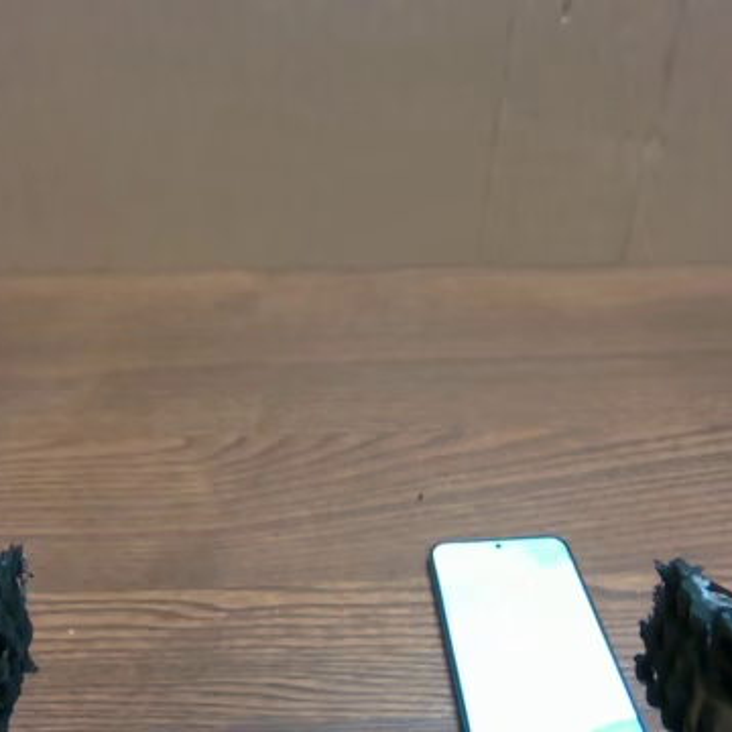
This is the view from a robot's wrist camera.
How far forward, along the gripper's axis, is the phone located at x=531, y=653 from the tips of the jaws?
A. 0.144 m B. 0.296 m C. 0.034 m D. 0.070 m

A. 0.144 m

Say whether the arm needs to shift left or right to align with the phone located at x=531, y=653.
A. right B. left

A. right

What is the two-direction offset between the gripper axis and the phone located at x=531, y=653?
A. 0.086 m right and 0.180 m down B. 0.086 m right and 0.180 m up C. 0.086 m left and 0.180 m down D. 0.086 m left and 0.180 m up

A. 0.086 m right and 0.180 m down

